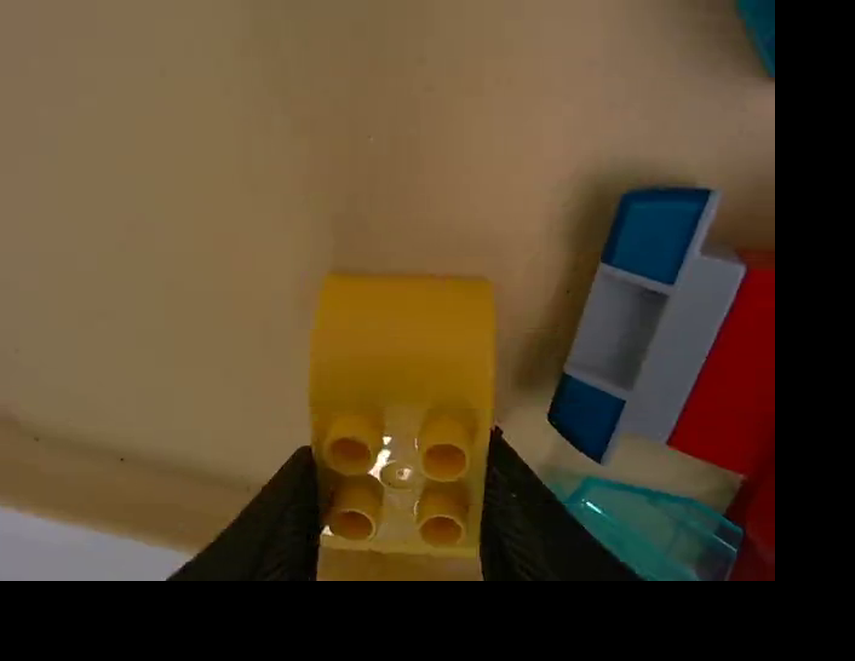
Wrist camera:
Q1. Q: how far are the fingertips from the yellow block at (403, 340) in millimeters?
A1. 29

